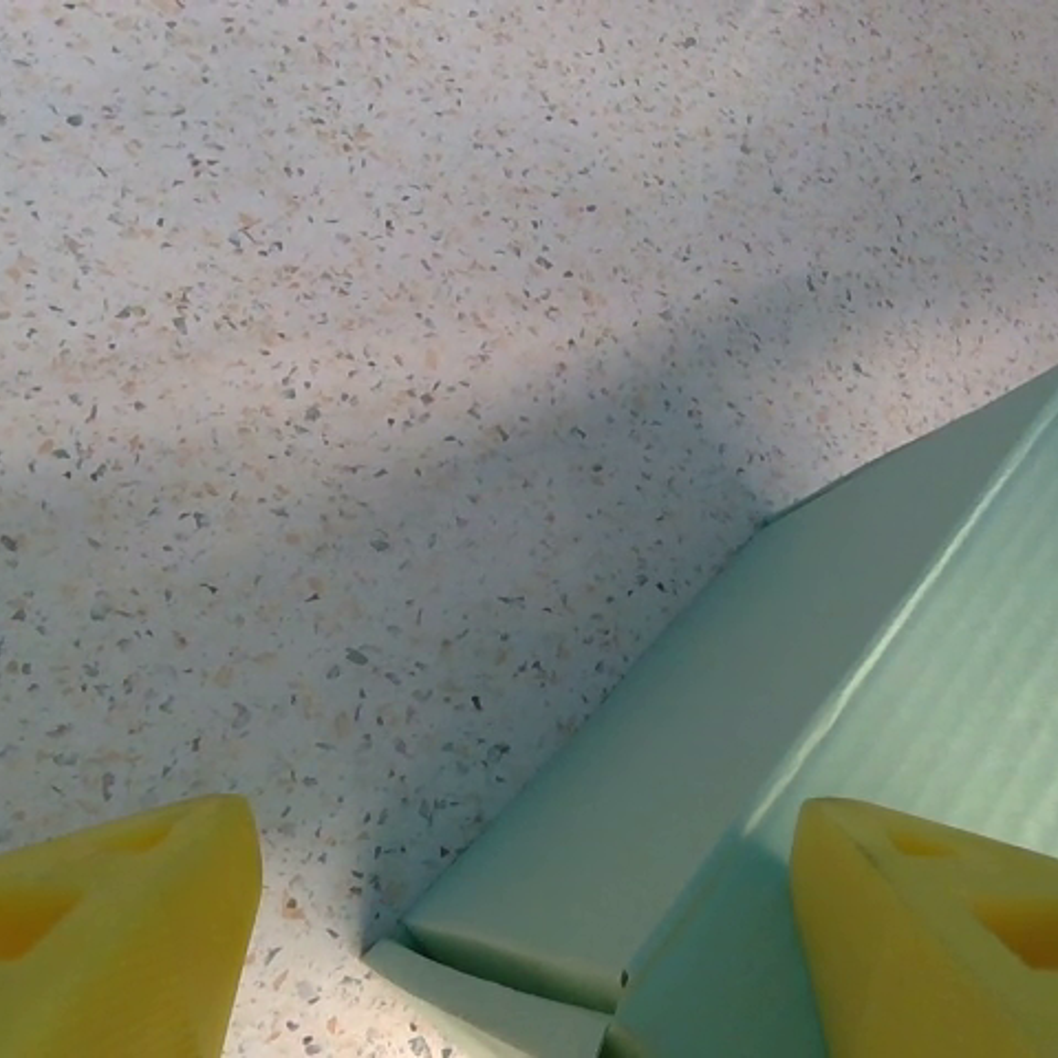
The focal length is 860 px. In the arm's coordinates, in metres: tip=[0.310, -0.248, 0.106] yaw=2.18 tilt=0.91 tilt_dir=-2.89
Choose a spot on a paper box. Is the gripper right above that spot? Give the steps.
Paper box: at (964, 640)
Spot straight below the gripper: (337, 844)
Gap right in the image ≈ 0.059 m
Gap up in the image ≈ 0.026 m
Image right, in the arm's axes = (cos(yaw), sin(yaw)) = (cos(2.18), sin(2.18)) = (-0.572, 0.820)
Image up, in the arm's axes = (-sin(yaw), cos(yaw)) = (-0.820, -0.572)
Move = gap right × image right + gap up × image up = 0.059 × (-0.572, 0.820) + 0.026 × (-0.820, -0.572) = (-0.055, 0.034) m
New position = tip + move = (0.310, -0.248) + (-0.055, 0.034) = (0.255, -0.214) m
Length of the move = √((-0.055)² + 0.034²) = 0.065 m
Lined up (within 0.02 m)? 0.065 ≥ 0.02, so no
